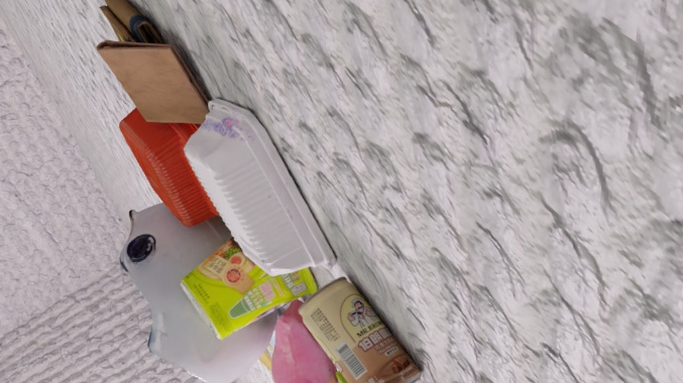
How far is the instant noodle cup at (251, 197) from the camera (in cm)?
87.8
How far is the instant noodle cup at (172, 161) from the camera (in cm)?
107.3
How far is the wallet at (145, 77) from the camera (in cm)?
94.0
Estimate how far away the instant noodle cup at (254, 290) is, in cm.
102.6
